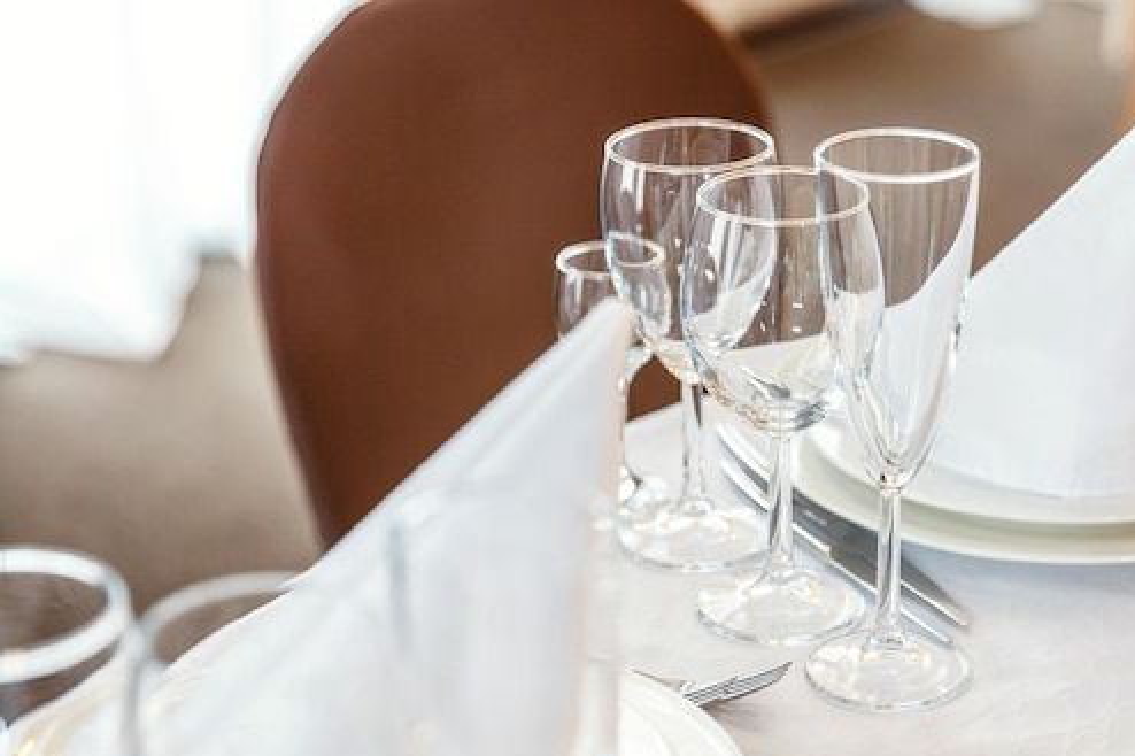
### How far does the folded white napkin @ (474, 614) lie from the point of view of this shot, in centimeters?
It's about 98 cm away.

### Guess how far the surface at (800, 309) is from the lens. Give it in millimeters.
It's 1276 mm away.

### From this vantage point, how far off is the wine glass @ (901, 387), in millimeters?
That's 1254 mm.

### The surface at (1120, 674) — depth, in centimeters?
The surface at (1120, 674) sits about 130 cm away.

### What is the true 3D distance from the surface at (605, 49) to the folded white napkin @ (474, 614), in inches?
Looks like 34 in.

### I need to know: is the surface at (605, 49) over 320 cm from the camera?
No

